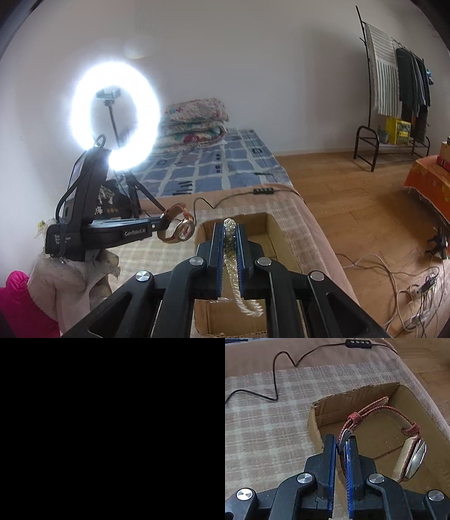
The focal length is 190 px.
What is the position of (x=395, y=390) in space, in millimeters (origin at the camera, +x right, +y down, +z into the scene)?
(100, -64, 318)

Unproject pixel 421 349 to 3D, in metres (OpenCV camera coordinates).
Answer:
(0.588, -0.529, 1.154)

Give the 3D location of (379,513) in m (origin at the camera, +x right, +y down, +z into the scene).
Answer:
(0.016, 0.034, 0.069)

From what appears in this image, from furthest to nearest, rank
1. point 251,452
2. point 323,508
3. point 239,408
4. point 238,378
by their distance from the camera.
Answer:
1. point 238,378
2. point 239,408
3. point 251,452
4. point 323,508

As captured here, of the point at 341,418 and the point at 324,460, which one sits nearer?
the point at 324,460

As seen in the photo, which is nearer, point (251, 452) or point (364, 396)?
point (251, 452)

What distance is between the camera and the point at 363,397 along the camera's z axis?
0.296m

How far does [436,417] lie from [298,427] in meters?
0.267

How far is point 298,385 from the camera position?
0.338 m

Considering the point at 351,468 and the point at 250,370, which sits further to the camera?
the point at 250,370

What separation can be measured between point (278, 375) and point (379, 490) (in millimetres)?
320

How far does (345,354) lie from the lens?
411 millimetres

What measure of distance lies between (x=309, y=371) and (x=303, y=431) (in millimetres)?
132

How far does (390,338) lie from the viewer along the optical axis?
1.129m

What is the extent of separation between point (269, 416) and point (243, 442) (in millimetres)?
61

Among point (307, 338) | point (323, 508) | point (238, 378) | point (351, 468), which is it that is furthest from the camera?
point (307, 338)

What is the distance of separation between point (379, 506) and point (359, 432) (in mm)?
241

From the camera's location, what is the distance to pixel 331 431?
0.301m

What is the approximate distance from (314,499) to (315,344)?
400mm

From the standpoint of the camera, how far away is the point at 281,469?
0.849 ft

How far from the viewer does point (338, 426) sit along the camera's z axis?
1.013ft

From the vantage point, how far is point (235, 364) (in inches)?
12.91

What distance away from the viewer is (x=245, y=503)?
0.065 m
